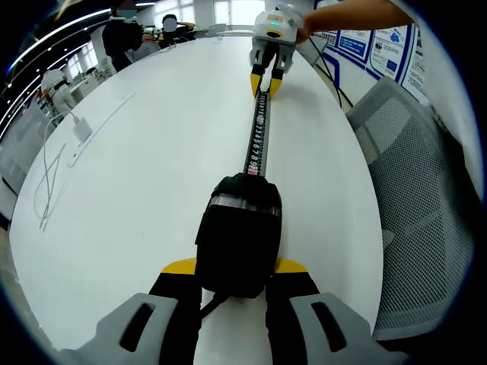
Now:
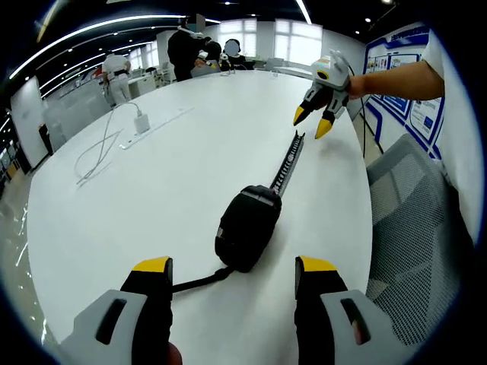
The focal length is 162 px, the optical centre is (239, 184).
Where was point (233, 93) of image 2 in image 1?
[176, 65]
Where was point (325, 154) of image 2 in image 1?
[298, 107]
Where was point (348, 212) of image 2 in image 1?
[343, 171]
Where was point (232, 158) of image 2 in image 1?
[189, 136]
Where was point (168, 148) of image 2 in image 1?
[114, 148]
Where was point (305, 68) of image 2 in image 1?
[251, 28]
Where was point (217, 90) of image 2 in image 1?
[159, 67]
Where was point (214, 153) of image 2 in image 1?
[165, 136]
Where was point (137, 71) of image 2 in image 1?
[77, 76]
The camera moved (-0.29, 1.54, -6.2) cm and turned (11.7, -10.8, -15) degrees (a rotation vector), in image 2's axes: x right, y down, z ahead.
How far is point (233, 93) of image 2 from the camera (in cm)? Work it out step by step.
Match in image 1: (176, 65)
Lens distortion: too large to triangulate
Estimated depth ≈ 67.3 cm
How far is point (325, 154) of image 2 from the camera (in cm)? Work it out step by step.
Match in image 1: (298, 107)
Lens distortion: too large to triangulate
Estimated depth ≈ 34.6 cm
